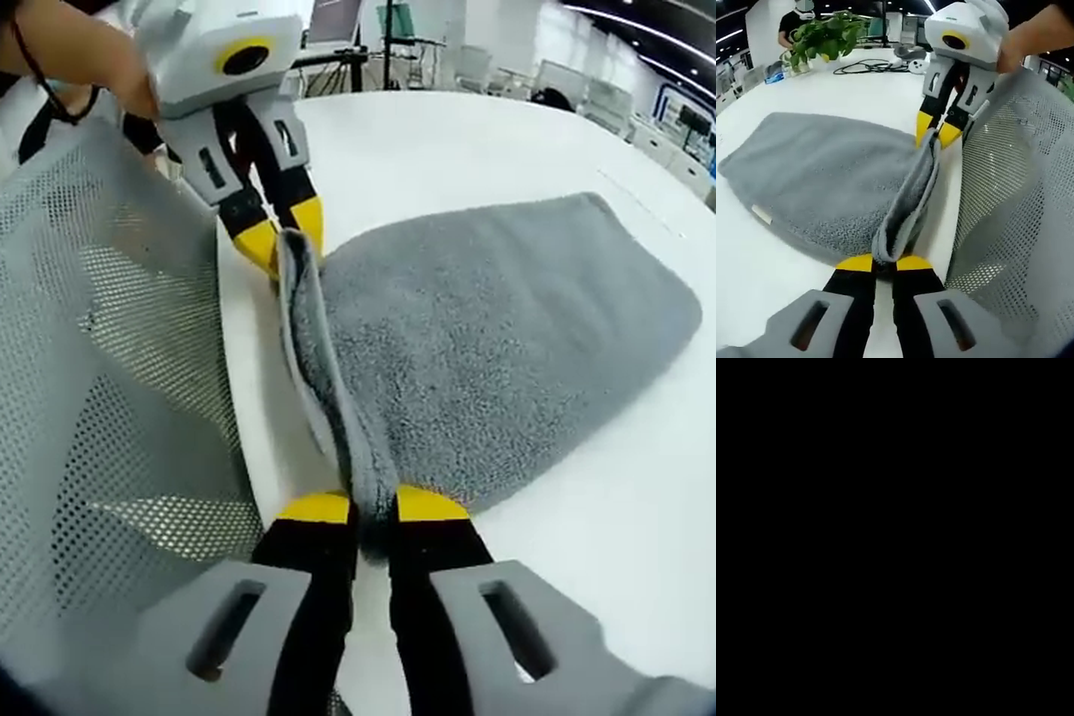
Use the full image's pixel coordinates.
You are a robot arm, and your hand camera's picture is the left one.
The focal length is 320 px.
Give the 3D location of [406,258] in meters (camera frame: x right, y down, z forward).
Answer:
(0.031, -0.064, 0.196)

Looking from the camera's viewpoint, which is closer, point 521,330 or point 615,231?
point 521,330

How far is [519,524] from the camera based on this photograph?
0.119 m

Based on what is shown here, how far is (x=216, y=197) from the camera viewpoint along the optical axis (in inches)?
5.80

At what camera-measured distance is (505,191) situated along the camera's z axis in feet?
0.889

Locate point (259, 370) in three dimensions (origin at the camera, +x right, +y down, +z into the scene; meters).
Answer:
(-0.055, 0.007, 0.172)

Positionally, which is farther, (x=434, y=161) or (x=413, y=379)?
(x=434, y=161)

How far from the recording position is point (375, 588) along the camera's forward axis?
11.0 centimetres

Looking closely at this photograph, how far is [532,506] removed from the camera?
12.3 cm

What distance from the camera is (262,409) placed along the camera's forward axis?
0.159 metres

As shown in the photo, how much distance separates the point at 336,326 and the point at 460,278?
0.087 metres

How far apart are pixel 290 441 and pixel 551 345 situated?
156 millimetres

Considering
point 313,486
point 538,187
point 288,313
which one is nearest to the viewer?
point 313,486

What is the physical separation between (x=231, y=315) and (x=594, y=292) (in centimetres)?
26.1

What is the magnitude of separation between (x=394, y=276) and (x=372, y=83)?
2425 mm

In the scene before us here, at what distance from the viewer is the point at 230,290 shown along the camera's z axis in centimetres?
20.8

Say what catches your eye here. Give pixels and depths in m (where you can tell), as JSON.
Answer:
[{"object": "desk", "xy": [675, 493]}, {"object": "towel", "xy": [499, 343], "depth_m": 0.163}]

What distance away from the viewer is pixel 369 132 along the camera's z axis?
37.9cm
